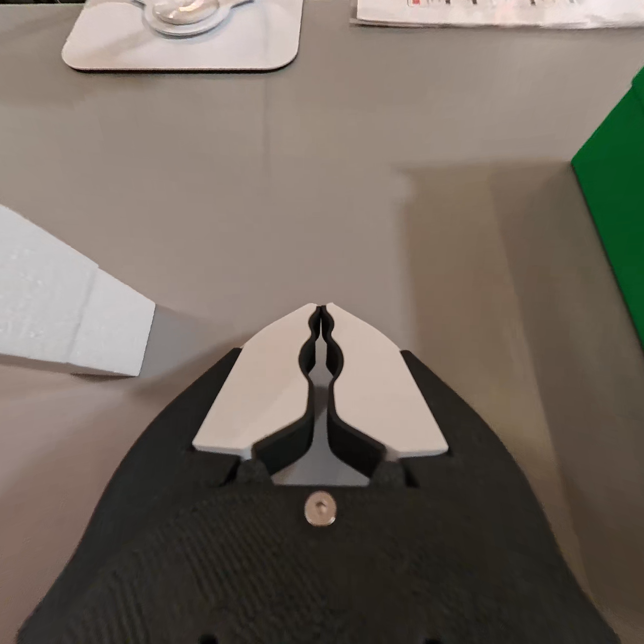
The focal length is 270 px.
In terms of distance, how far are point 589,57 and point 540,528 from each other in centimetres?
39.4

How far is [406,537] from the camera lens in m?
0.047

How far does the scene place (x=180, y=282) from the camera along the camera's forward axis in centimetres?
18.6

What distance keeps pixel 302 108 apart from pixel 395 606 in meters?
0.300

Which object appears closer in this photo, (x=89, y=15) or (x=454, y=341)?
(x=454, y=341)

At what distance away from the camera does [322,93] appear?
0.239 meters

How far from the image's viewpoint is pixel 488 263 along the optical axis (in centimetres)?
18.4

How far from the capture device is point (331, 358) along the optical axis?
105 millimetres

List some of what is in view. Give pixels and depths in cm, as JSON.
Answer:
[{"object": "green bin", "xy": [620, 209], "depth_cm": 17.1}]

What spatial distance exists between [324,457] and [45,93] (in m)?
0.394

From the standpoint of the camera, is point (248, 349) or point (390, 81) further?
point (390, 81)

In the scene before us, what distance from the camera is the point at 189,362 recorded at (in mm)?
169

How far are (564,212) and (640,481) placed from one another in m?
0.171

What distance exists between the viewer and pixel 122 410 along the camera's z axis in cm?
16.1

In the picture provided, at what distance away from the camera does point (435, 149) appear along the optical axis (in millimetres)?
217

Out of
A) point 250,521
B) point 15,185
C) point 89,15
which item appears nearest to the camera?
point 250,521

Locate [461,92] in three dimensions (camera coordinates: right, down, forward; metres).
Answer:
(0.121, -0.200, 0.235)

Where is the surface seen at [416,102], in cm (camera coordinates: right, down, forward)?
(8.2, -18.9, 23.3)
